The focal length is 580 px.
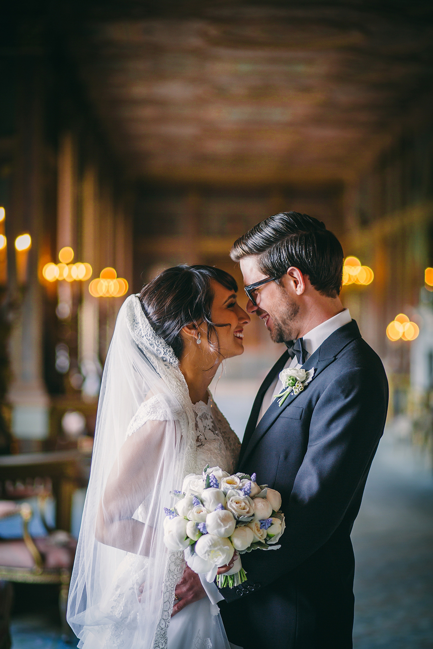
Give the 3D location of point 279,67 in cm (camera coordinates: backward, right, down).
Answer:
(-905, 98, -405)

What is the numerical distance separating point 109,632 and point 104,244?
11.8 metres

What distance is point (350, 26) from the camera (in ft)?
25.1

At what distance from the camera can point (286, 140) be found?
44.4 feet

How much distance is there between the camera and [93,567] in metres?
1.96

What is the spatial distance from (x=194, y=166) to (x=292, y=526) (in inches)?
603

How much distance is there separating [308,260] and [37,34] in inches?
251

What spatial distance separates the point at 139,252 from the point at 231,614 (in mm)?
15637

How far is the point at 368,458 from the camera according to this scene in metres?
1.69

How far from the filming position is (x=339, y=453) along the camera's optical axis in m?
1.60

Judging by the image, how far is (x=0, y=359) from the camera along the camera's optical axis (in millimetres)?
4473

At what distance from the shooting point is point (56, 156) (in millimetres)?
8000

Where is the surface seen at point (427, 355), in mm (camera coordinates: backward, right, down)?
(-9070, 3325, 491)

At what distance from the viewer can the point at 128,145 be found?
13969 millimetres

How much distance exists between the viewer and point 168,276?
80.3 inches

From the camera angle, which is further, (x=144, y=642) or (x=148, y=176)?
(x=148, y=176)

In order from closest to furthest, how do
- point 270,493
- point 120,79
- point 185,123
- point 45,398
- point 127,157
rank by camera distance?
point 270,493 → point 45,398 → point 120,79 → point 185,123 → point 127,157

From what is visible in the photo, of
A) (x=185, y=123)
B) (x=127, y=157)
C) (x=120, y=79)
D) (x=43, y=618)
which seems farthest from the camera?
(x=127, y=157)

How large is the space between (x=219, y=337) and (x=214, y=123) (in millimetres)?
10986

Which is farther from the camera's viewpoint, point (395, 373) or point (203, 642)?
point (395, 373)

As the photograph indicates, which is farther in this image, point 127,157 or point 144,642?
point 127,157

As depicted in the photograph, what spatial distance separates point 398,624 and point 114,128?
11.4 metres

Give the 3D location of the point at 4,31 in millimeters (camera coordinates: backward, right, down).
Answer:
(-6746, -2482, -3436)
